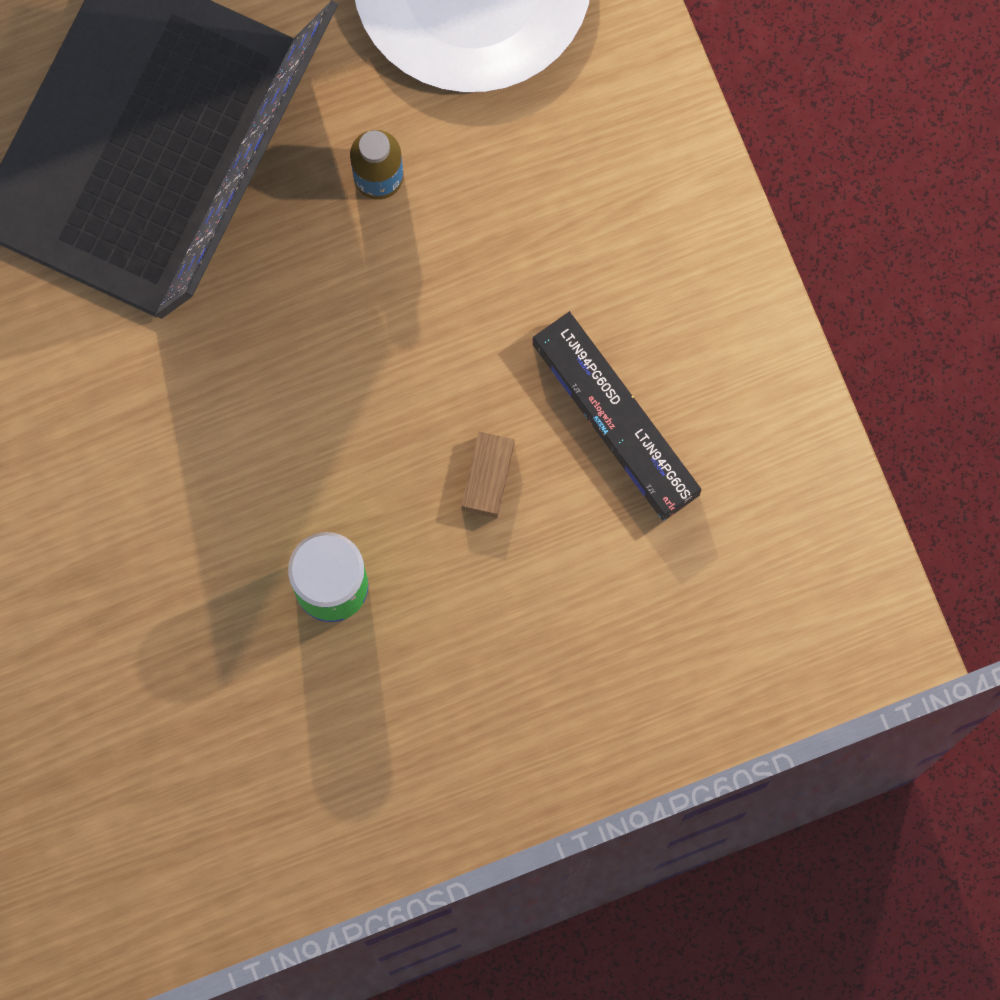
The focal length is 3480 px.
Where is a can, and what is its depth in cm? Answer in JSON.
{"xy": [328, 576], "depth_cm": 338.7}
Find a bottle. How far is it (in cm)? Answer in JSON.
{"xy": [376, 164], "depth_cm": 347.5}
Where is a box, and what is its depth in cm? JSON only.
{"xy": [616, 416], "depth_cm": 348.6}
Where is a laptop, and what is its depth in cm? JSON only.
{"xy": [147, 143], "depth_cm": 356.6}
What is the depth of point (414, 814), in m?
3.455
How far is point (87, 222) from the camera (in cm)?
355.0
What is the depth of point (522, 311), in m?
3.546
